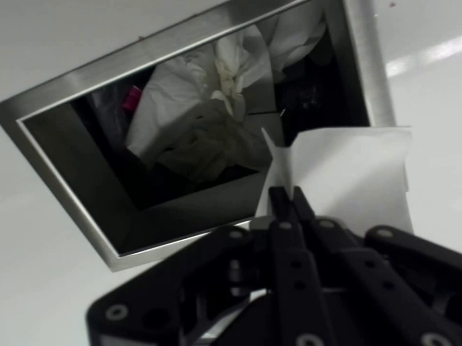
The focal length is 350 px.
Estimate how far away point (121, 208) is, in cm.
38.4
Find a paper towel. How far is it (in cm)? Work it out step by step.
Position in the image: (352, 177)
Opposite edges: (265, 182), (408, 181)
Size in pixels = √((408 − 265)² + (182 − 181)²) = 143 px
True size ≈ 6.8 cm
Depth = focal length × true size / size in pixels = 350 × 6.8 / 143 = 16.6 cm
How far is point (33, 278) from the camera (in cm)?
38.0
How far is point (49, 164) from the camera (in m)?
0.303
